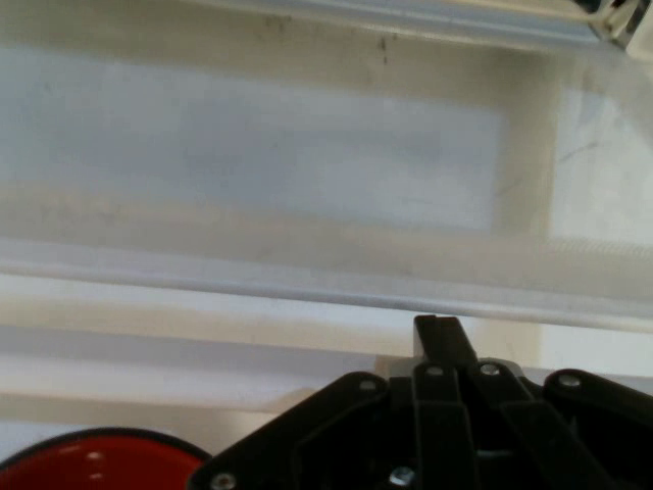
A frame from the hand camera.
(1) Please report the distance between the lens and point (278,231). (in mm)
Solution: Roughly 360 mm
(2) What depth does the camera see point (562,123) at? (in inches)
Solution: Roughly 16.0 in
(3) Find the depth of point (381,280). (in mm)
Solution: Roughly 360 mm
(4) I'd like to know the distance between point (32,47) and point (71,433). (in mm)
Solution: Roughly 225 mm
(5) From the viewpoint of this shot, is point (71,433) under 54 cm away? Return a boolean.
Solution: True
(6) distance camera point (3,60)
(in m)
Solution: Roughly 0.366 m
